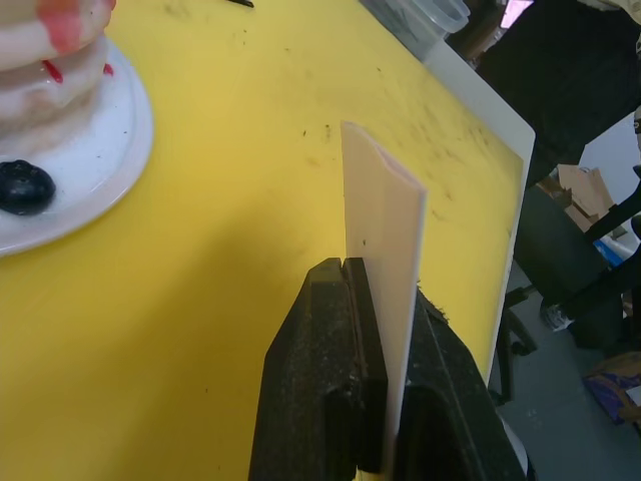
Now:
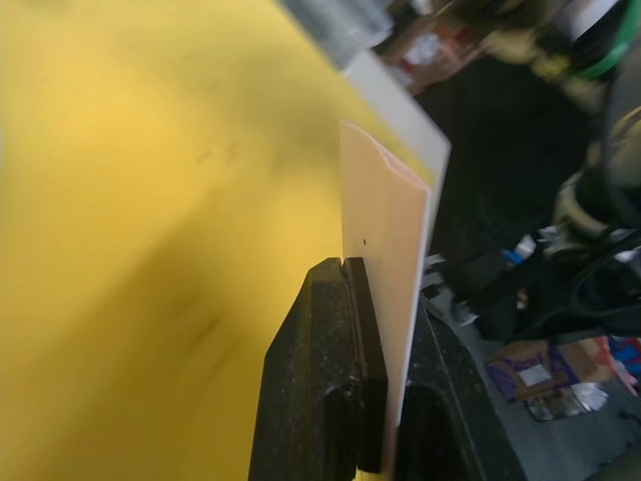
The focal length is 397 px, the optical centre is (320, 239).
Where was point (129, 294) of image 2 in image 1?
[244, 243]
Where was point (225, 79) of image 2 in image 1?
[313, 70]
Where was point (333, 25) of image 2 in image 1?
[411, 16]
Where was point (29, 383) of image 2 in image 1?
[175, 302]
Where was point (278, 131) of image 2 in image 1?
[363, 115]
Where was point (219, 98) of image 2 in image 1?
[309, 86]
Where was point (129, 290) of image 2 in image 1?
[244, 240]
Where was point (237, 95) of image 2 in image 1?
[325, 84]
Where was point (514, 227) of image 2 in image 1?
[613, 219]
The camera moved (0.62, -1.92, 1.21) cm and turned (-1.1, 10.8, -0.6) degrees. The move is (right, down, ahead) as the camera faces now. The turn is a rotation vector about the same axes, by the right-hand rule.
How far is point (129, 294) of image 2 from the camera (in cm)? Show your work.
Match in image 1: (244, 243)
Lens distortion: small
Corrected for the turn = (244, 243) rotated by (1.1, -10.8, 0.6) degrees = (163, 234)
Parallax in y = 234 - 294 = -60 px
Pixels from centre = 234 - 239 = -5 px
Depth = (focal length * move down - pixels from centre * move ahead) / parallax = (397 * (-1.92) - (-5) * 1.21) / (-60) = (-762.24 - (-6.05)) / (-60) = -756.19 / (-60) = 12.6 cm
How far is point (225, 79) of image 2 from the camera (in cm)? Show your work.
Match in image 1: (313, 70)
Lens distortion: small
Corrected for the turn = (313, 70) rotated by (1.1, -10.8, 0.6) degrees = (238, 57)
Parallax in y = 57 - 79 = -22 px
Pixels from centre = 57 - 239 = -182 px
Depth = (focal length * move down - pixels from centre * move ahead) / parallax = (397 * (-1.92) - (-182) * 1.21) / (-22) = (-762.24 - (-220.22)) / (-22) = -542.02 / (-22) = 24.6 cm
